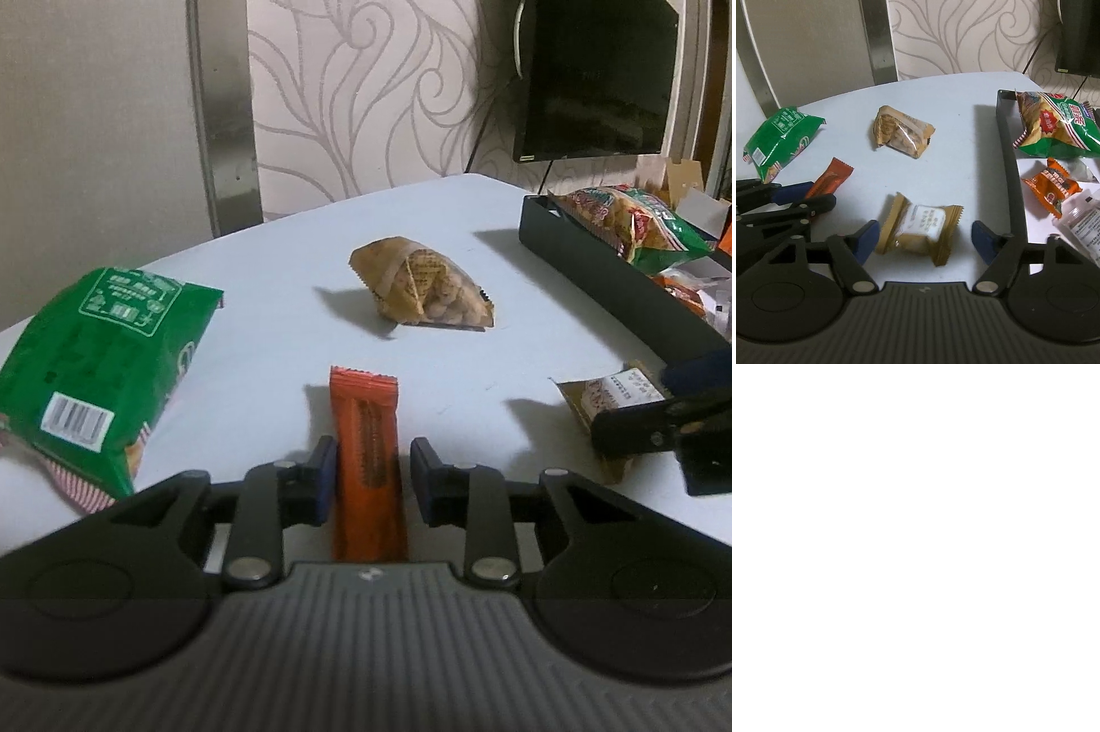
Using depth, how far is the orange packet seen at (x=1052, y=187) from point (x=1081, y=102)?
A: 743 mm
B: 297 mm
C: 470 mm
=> A
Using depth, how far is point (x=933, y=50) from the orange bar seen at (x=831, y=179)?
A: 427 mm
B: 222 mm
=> A
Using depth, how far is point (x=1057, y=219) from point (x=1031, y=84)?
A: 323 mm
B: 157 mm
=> A
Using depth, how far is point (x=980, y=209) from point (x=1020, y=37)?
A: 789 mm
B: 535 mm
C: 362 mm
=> B
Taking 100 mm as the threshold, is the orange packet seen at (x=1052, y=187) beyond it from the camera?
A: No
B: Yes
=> B
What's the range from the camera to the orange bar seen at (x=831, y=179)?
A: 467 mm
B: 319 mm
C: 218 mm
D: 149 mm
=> C
